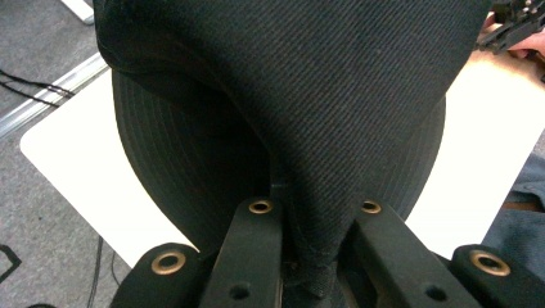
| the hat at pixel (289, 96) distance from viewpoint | 5.9 cm |
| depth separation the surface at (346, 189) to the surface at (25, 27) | 118.0 cm |
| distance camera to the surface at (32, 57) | 119.1 cm |
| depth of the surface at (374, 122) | 6.1 cm |
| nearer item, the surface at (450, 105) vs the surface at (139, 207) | the surface at (139, 207) |
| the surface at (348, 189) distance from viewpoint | 6.5 cm |
